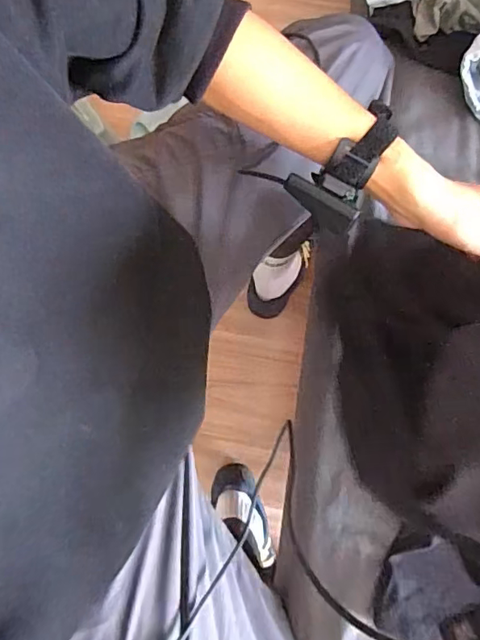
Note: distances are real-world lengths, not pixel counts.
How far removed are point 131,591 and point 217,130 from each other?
0.450 meters

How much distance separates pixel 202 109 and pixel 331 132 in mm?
220

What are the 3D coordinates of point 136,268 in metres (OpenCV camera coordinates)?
(-0.085, -0.052, 0.449)

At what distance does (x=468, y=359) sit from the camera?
1.141 ft

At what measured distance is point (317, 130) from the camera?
0.388 m

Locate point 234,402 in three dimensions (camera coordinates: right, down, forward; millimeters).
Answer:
(-4, 143, 1082)

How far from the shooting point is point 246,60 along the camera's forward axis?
36.5 cm

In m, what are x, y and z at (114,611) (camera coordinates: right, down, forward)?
(-0.104, 0.241, 0.515)

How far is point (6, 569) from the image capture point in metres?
0.332

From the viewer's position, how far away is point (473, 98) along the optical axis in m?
0.603

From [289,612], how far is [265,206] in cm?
45.7

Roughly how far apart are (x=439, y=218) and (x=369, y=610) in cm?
42.6

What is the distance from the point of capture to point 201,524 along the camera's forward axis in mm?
584

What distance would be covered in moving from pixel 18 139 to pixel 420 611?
1.927 ft

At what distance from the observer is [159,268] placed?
1.556 ft

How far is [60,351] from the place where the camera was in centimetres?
39.5

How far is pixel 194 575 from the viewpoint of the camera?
554 millimetres
